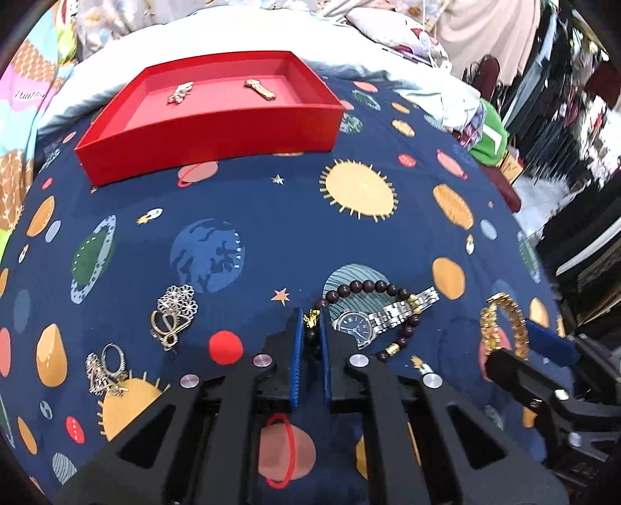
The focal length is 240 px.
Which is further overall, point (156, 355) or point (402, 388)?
point (156, 355)

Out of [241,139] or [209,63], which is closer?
[241,139]

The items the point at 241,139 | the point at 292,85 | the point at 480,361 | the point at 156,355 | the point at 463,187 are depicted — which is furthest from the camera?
the point at 292,85

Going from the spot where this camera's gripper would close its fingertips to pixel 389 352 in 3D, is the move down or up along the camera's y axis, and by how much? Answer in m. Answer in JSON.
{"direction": "down", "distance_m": 0.023}

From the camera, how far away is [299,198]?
179mm

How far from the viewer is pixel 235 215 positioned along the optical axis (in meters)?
0.16

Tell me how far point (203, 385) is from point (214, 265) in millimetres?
87

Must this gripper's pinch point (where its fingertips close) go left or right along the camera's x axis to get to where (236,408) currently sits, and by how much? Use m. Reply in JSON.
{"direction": "left", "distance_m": 0.021}

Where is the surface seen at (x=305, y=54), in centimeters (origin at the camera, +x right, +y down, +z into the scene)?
(-0.9, -35.9, 32.5)

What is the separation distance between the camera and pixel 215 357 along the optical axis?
0.12m

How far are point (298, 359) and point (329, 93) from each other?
0.22m

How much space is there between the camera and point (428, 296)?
14.5cm

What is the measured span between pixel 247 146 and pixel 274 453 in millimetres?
219

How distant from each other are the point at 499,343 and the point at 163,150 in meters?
0.26

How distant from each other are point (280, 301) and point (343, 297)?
0.127 ft

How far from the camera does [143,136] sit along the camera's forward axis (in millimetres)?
136

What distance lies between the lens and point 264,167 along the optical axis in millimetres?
190

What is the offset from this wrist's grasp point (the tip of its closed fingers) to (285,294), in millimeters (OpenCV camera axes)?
(-15, -10, 11)

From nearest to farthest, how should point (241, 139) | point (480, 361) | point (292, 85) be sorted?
point (480, 361) → point (241, 139) → point (292, 85)

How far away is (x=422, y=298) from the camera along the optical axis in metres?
0.14

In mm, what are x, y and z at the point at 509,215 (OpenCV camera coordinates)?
(273, -50, 240)

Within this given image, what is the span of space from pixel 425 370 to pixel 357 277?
0.256 ft

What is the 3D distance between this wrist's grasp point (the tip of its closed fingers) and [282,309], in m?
0.02

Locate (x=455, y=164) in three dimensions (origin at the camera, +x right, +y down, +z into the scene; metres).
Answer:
(0.196, -0.118, 0.264)

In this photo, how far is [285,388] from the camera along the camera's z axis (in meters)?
0.07

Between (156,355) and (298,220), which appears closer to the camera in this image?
(156,355)

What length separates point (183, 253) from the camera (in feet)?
0.46
